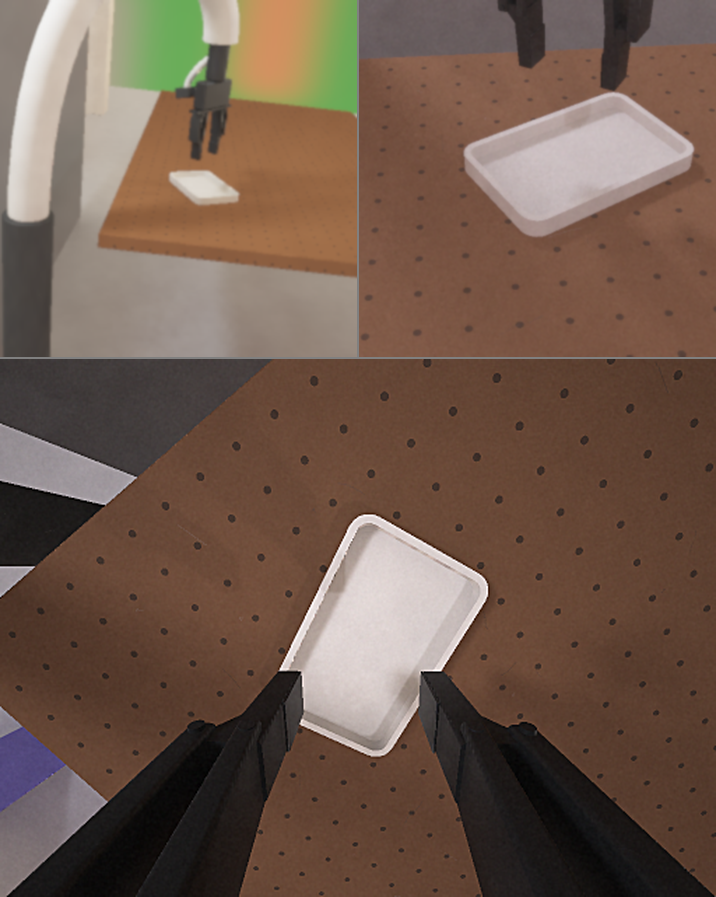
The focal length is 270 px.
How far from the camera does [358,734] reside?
0.724ft

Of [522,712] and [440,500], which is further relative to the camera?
[522,712]

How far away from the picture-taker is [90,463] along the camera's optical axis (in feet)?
2.445

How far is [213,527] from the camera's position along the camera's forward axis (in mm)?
185

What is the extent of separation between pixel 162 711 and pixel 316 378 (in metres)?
0.263

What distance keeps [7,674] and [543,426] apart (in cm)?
42.8

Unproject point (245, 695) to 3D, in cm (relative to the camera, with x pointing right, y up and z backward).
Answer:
(-9.0, -5.4, -21.5)

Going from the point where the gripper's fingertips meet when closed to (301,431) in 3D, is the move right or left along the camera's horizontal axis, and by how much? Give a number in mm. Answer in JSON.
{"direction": "left", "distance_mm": 38}

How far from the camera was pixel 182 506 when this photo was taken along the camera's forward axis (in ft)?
0.597

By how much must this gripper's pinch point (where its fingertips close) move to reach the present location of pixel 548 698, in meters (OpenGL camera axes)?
(0.154, -0.027, -0.093)

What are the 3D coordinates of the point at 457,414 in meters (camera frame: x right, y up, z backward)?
(0.064, 0.136, -0.171)

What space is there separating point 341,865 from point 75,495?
3.657 feet

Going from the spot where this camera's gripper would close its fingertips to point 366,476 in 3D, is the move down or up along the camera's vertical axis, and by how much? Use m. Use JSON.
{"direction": "up", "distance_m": 0.131}

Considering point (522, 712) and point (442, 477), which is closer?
point (442, 477)

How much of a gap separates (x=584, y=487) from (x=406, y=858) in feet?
1.120

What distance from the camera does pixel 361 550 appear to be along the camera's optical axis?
0.613ft

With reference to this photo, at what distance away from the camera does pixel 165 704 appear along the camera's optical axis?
0.216 metres

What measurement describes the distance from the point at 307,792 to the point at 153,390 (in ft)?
2.300

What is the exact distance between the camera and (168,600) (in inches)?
7.74

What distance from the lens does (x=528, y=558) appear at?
0.192 metres

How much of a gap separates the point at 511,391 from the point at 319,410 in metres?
0.121

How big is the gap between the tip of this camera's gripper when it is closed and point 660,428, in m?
0.257

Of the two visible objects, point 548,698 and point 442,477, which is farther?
point 548,698

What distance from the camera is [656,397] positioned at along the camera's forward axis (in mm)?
170

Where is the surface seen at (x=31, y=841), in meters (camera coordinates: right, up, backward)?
(-1.281, -0.837, -1.051)
